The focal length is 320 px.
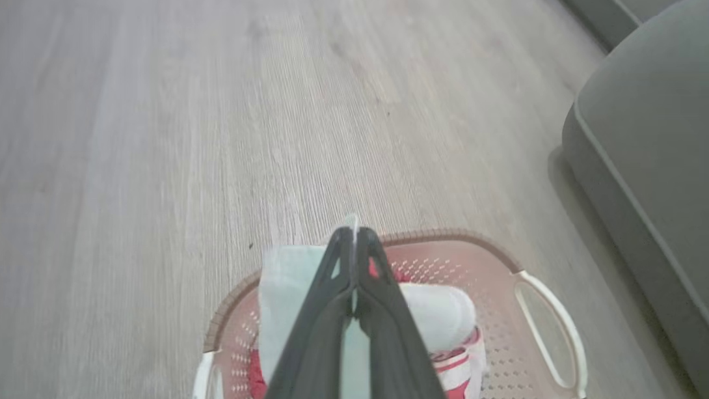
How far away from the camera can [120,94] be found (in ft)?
1.762

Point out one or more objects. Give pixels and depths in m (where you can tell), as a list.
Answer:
- clothing [430,312]
- basket [535,390]: 0.296 m

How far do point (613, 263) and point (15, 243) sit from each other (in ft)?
2.899

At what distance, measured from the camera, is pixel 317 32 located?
703mm

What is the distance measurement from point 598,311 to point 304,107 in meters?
0.594

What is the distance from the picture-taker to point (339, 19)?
0.743 m

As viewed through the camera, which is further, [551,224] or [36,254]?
[551,224]

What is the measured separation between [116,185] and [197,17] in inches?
16.62

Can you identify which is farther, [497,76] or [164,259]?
[497,76]

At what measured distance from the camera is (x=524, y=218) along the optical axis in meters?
0.536

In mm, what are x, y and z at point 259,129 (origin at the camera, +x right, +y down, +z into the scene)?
(-162, -121, 545)

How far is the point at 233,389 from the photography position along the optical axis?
0.865ft

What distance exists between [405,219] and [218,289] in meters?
0.284

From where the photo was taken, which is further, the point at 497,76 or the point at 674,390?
the point at 497,76

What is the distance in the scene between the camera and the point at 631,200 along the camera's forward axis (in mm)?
435

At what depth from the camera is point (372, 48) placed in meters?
0.705

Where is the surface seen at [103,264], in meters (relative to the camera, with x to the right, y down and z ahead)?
(-0.321, 0.083, 0.404)

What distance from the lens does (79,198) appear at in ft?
1.447
